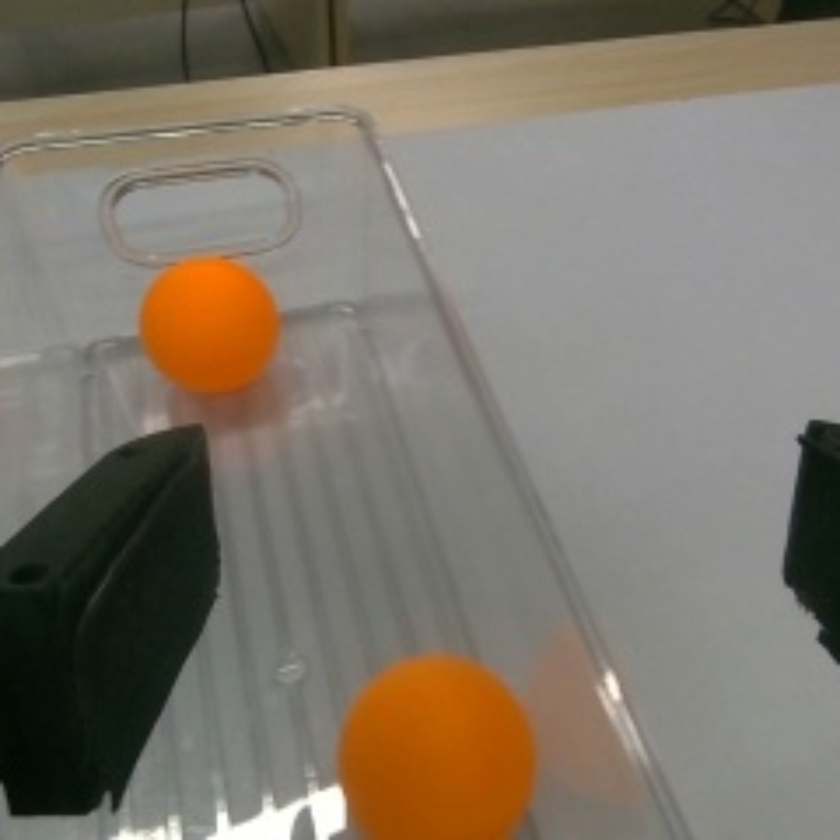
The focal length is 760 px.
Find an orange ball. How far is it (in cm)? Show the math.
Position in the image: (435, 743)
Opposite edges: (341, 747), (533, 747)
Apparent span = 533 − 341 = 192 px
True span ≈ 3.9 cm
Distance from the camera = focal length × true span / apparent span = 760 × 3.9 / 192 = 15.4 cm
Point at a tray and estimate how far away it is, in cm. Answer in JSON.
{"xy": [393, 561], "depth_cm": 20.9}
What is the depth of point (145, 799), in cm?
17.0
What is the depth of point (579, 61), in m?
0.423
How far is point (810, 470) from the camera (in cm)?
8.8
